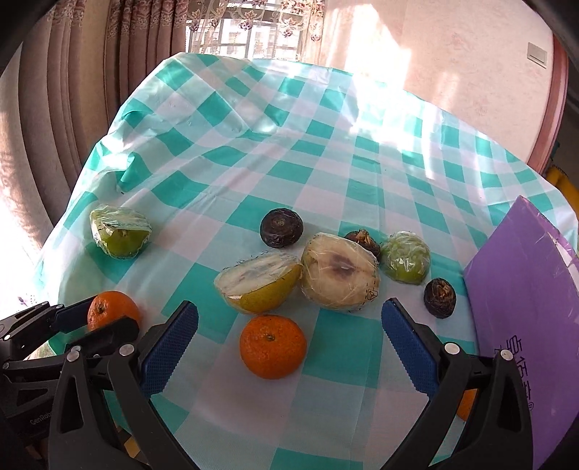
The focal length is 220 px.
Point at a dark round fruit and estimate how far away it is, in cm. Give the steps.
Pixel: (282, 226)
Edges: (260, 234), (301, 220)
Size in the image = sqrt((301 - 260)**2 + (234 - 220)**2) = 43 px
Actual size ~ 3.9 cm
Distance from the camera = focal length * actual size / size in the image = 220 * 3.9 / 43 = 20.0 cm
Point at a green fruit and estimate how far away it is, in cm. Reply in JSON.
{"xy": [405, 253], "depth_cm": 18.2}
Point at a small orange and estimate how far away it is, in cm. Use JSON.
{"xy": [272, 343], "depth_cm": 11.4}
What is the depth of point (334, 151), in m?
0.402
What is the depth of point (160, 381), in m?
0.061
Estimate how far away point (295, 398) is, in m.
0.116
